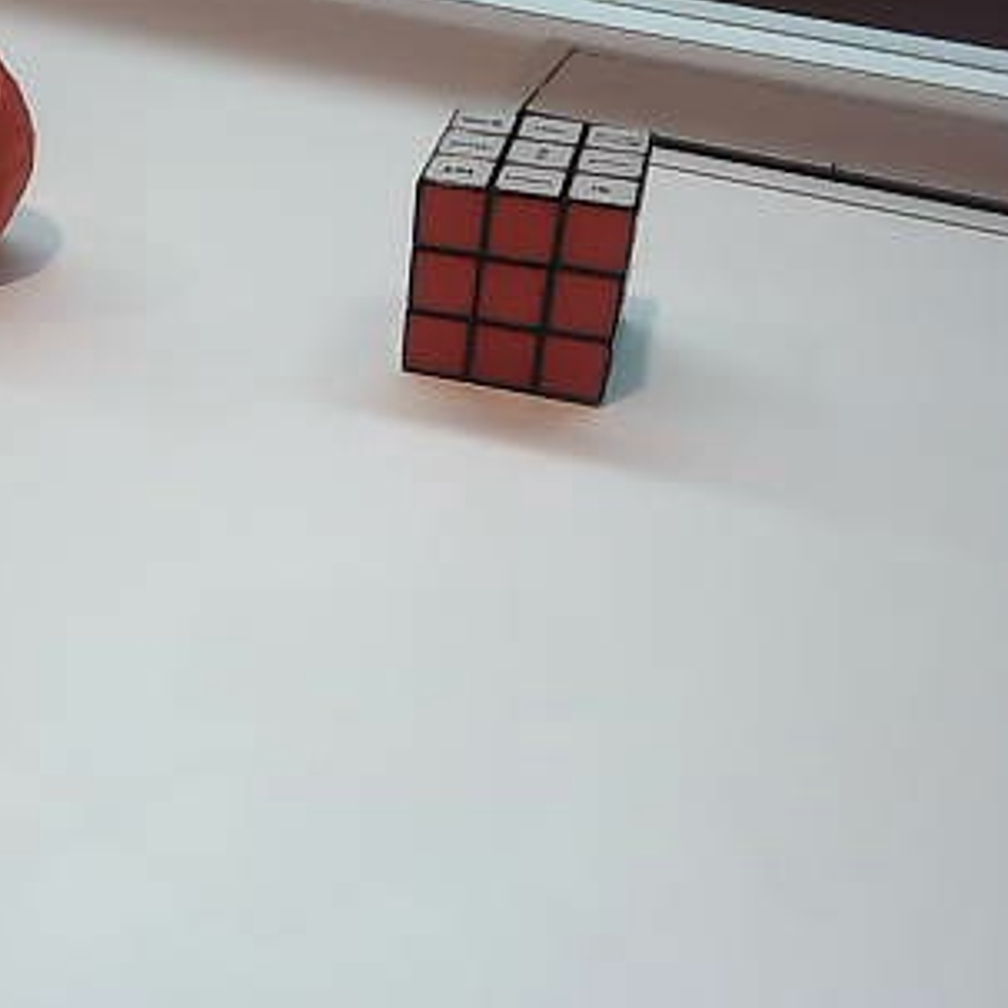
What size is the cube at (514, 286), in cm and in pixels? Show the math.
Real span ≈ 7.8 cm
Edges: (498, 382), (543, 113)
Span in the image = √((543 − 498)² + (382 − 113)²) = 273 px
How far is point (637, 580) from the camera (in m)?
0.35
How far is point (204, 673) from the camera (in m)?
0.32
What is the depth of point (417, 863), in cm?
27.7
